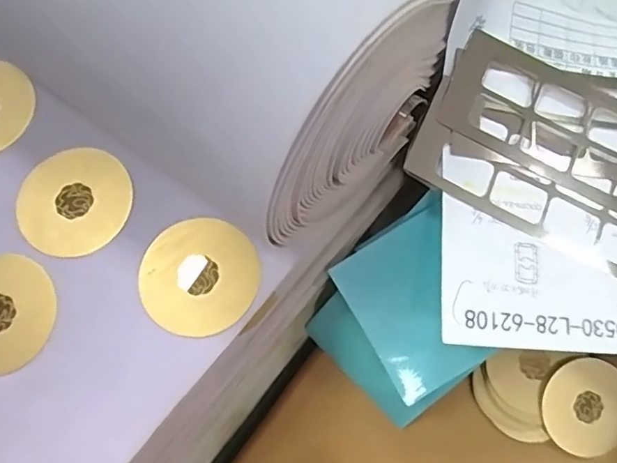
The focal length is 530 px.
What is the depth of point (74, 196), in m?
0.28
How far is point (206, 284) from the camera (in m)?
0.27
